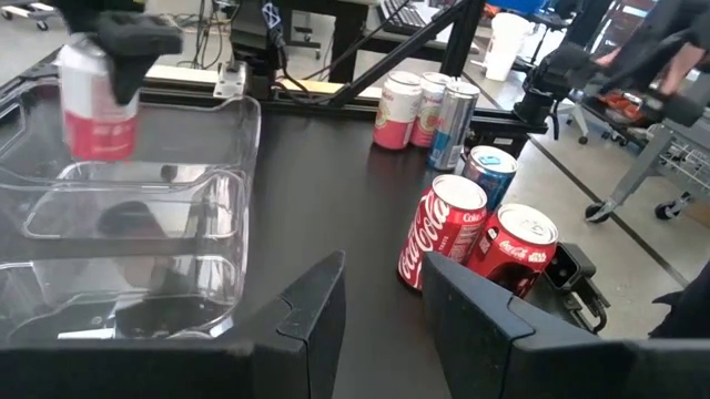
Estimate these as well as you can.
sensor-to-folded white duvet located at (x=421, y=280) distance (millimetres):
Not in this picture.
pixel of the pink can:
(x=99, y=99)
